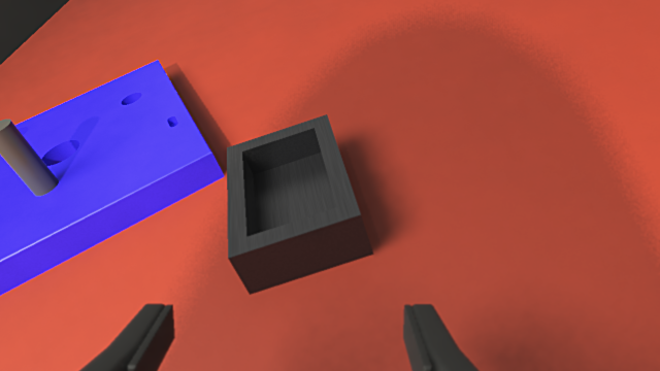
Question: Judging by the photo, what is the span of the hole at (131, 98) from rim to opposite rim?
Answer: 0.6 inches

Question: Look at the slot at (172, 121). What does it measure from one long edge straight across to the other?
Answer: 0.2 inches

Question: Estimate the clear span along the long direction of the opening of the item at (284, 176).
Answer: 2.4 inches

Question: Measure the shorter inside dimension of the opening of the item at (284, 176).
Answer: 1.5 inches

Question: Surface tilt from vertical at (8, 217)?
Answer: 90°

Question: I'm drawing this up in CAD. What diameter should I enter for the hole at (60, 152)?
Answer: 1.0 inches

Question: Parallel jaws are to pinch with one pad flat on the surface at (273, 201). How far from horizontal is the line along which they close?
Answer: 90°

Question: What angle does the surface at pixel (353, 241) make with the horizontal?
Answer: 90°

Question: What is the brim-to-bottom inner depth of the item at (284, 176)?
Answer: 0.6 inches

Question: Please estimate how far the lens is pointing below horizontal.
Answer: 40°

